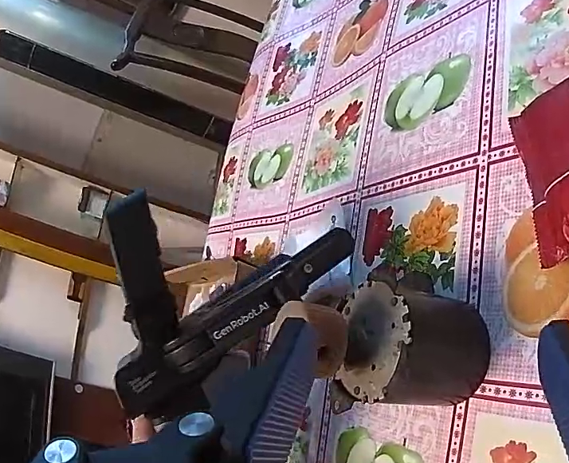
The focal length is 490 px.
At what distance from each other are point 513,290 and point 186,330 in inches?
6.86

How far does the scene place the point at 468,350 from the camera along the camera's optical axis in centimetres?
21.2

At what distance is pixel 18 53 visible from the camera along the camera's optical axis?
5.890 feet

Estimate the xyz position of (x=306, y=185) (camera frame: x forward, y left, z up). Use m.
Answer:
(0.454, -0.020, 0.042)

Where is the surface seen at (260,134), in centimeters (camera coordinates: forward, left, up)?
(57.4, 3.0, 11.3)

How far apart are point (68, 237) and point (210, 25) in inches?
45.23

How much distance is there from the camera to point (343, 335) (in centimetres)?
21.2

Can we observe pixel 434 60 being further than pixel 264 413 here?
Yes

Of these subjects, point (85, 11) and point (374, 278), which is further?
point (85, 11)

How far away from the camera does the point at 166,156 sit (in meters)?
2.465

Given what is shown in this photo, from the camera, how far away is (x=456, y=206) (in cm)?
26.4

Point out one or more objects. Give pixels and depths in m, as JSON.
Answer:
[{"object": "dark metal cylinder", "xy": [417, 354], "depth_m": 0.199}]

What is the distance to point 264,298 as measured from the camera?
26.9cm

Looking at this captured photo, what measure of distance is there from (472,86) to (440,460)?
219mm

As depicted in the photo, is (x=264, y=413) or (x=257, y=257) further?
(x=257, y=257)

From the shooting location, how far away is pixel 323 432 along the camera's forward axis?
0.326m

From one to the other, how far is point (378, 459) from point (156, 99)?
78.77 inches

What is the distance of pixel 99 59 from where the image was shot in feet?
6.297
